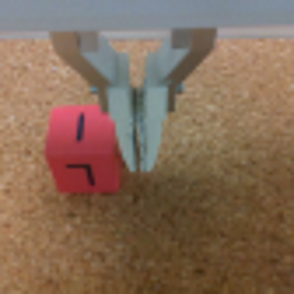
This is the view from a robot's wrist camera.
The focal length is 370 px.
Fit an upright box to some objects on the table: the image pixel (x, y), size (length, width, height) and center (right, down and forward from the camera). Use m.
1. red cube: [82, 148], [0.035, 0.034, 0.036], [-0.032, 0.002, 0.202] m

